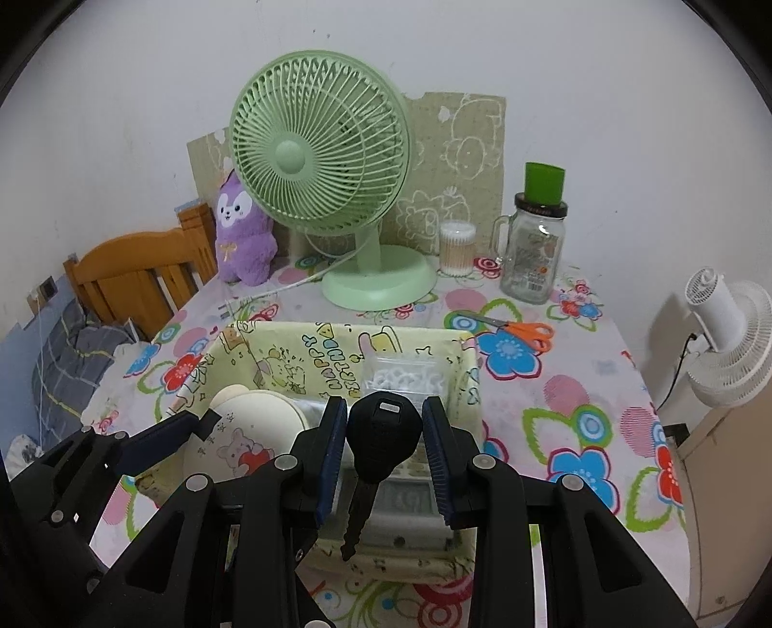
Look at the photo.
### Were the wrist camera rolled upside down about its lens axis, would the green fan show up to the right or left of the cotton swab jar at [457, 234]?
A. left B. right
B

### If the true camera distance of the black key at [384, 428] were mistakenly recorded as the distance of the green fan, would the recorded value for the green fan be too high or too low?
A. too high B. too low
B

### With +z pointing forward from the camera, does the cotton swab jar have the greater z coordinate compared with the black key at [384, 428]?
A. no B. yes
B

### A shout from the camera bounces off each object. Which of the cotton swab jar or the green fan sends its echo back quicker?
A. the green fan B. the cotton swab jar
A

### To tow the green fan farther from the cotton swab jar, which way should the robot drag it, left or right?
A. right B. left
B

